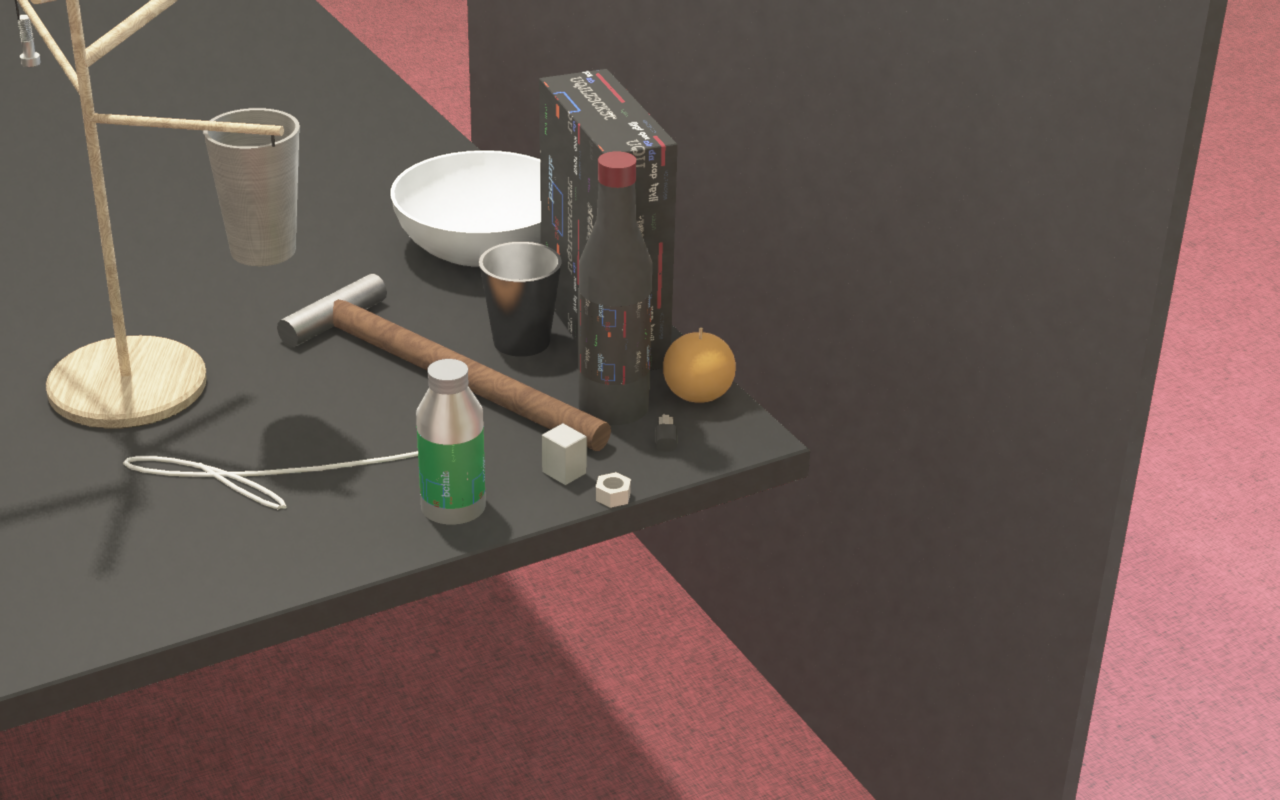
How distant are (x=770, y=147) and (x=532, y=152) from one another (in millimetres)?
675

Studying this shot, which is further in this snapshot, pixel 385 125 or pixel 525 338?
pixel 385 125

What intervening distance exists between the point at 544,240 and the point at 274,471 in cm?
36.2

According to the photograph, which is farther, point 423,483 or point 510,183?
point 510,183

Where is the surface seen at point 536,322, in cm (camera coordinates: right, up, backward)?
(-9.0, 6.8, -171.9)

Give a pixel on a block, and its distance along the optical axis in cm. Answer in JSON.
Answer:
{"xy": [564, 454], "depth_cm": 155.8}

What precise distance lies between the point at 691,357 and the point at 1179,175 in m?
0.444

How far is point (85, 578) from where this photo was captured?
146.2cm

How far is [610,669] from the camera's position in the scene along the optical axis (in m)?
2.620

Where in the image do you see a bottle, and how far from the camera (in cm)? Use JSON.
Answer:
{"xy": [450, 446], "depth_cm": 148.8}

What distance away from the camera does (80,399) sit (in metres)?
1.641

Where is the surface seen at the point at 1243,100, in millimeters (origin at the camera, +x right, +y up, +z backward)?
(1297, 644, -4225)

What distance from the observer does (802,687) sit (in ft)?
8.272

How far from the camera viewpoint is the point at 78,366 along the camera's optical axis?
1.684m

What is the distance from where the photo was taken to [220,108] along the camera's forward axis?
7.102 feet

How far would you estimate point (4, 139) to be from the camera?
2088 millimetres

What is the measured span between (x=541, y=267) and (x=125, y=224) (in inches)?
18.14

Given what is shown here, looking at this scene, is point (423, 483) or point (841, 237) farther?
point (841, 237)

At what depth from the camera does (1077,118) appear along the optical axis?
176.5 centimetres
